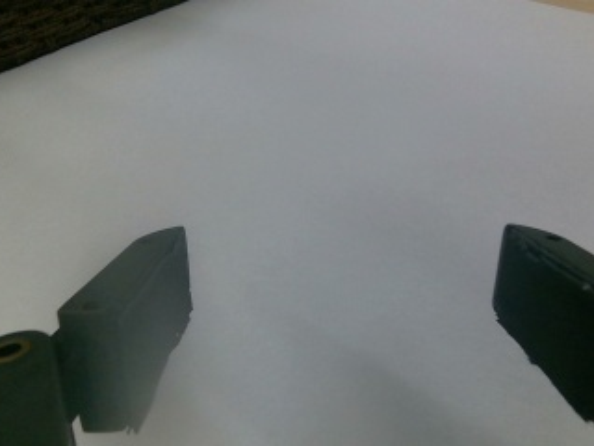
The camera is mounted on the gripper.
pixel <116, 249> camera range ... 19.0 cm
pixel <451, 251> z distance from camera ... 17.4 cm
point-to-point distance pixel <116, 249>–pixel <362, 352> ... 12.1 cm
pixel <186, 344> vs pixel <550, 58> farther ... pixel <550, 58>
estimated 3D distance, pixel <431, 235> to pixel <451, 251> ... 1.2 cm
Distance (pixel <550, 58>, pixel <95, 80>) ... 32.8 cm
